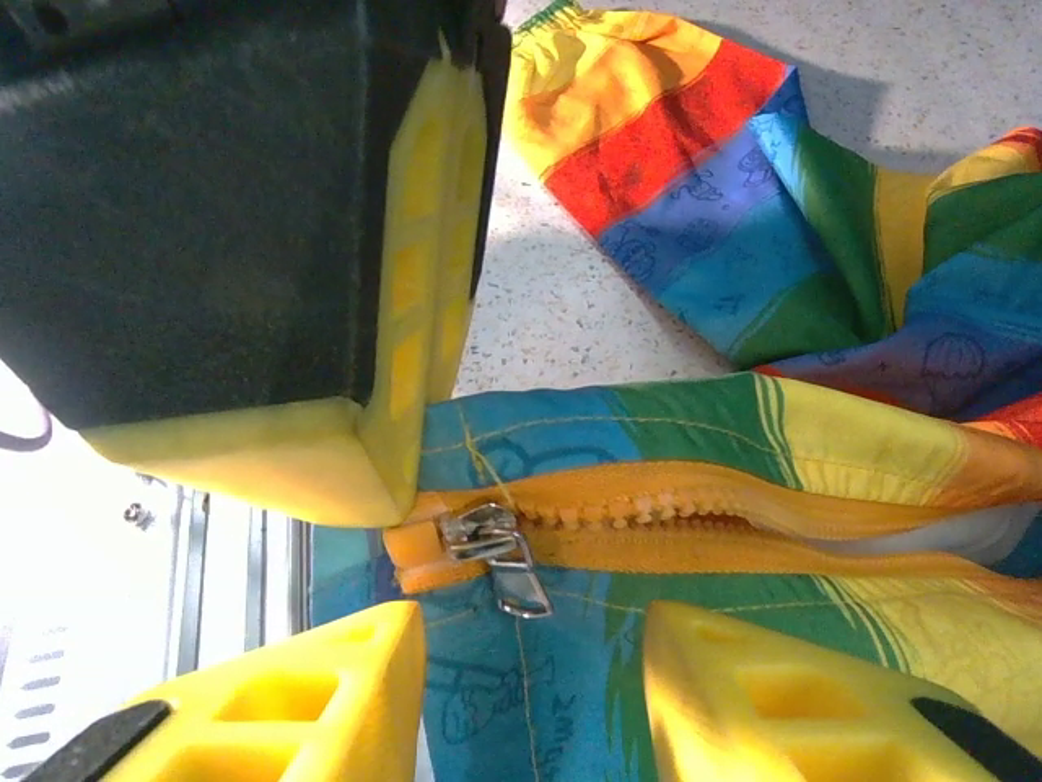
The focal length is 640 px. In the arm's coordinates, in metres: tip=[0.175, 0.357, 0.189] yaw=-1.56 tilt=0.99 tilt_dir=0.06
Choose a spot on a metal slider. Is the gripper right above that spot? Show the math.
Metal slider: at (482, 533)
Spot straight below the gripper: (572, 719)
Offset right in the picture ≈ -0.007 m
Offset up in the picture ≈ 0.015 m
Picture right, in the arm's axes = (cos(yaw), sin(yaw)) = (cos(-1.56), sin(-1.56)) = (0.011, -1.000)
Picture up, in the arm's axes = (-sin(yaw), cos(yaw)) = (1.000, 0.011)
Move = offset right × picture right + offset up × picture up = -0.007 × (0.011, -1.000) + 0.015 × (1.000, 0.011) = (0.015, 0.007) m
New position = tip + move = (0.175, 0.357) + (0.015, 0.007) = (0.190, 0.364) m
Length of the move = √(0.015² + 0.007²) = 0.017 m
Lined up (within 0.02 m)? 0.017 < 0.02, so yes
